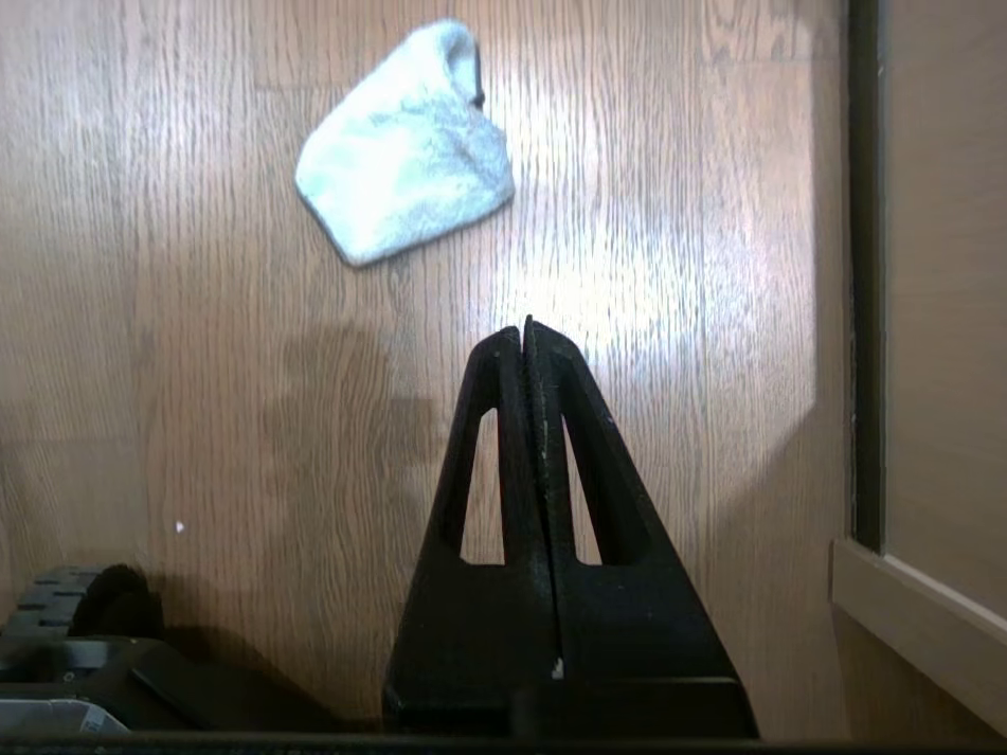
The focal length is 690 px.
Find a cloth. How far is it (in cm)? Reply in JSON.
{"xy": [408, 150], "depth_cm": 53.1}
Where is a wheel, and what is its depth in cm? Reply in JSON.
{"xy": [75, 600], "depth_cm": 50.0}
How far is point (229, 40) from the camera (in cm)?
57.9
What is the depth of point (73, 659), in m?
0.421
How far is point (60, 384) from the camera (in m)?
0.596
